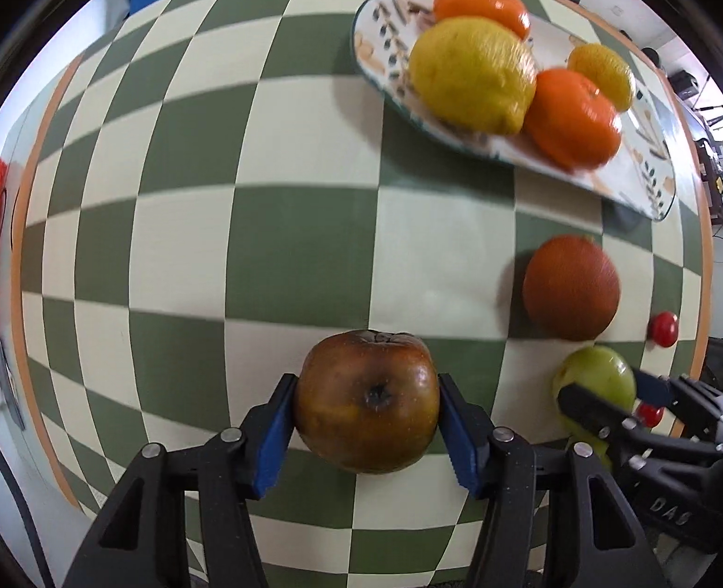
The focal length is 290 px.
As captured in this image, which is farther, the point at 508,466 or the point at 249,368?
the point at 249,368

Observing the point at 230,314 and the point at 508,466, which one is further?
the point at 230,314

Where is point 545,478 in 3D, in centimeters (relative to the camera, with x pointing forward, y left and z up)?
(5.9, -5.5, -5.5)

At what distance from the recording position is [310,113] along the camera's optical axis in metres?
0.138

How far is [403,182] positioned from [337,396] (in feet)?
0.356

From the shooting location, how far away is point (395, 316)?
0.470ft

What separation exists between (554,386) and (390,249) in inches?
5.05

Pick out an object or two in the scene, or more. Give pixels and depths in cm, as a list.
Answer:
- green fruit (596, 374): 11.0 cm
- checked tablecloth (293, 230): 14.1 cm
- bruised brown apple (366, 402): 8.7 cm

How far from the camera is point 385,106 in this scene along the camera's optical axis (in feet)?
0.452

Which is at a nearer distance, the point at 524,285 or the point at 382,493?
the point at 524,285

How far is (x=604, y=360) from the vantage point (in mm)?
111

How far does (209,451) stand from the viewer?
66mm

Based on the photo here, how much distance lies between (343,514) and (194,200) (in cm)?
21.9

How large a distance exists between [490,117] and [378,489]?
8.14 inches

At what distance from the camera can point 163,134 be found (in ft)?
0.450

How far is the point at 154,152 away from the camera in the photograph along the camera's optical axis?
0.138 meters

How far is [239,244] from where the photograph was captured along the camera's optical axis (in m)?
0.141

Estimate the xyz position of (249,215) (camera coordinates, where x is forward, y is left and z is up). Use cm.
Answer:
(14.1, 6.0, 4.2)
